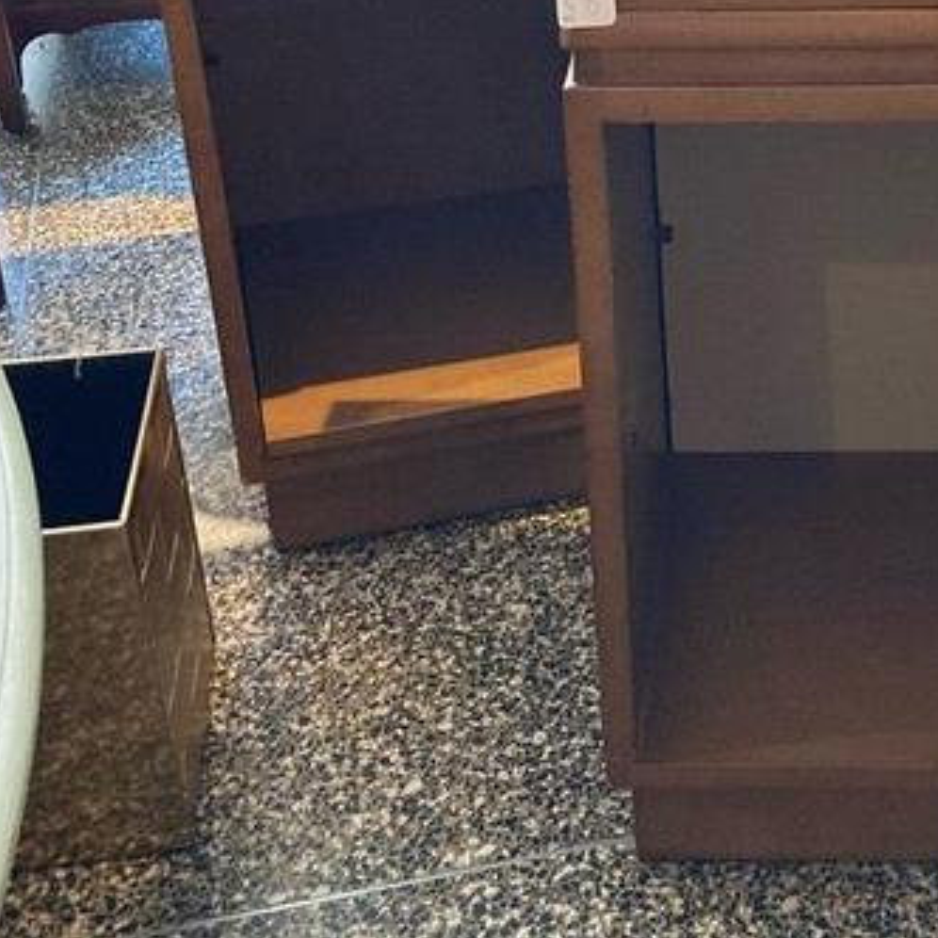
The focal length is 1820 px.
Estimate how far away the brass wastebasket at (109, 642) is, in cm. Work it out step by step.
Endpoints: (103, 352), (122, 860)
Actual size ≈ 32.4 cm
Size in pixels = sqrt((122 - 103)^2 + (860 - 352)^2) = 508 px
Depth = focal length * actual size / size in pixels = 1820 * 32.4 / 508 = 116.1 cm
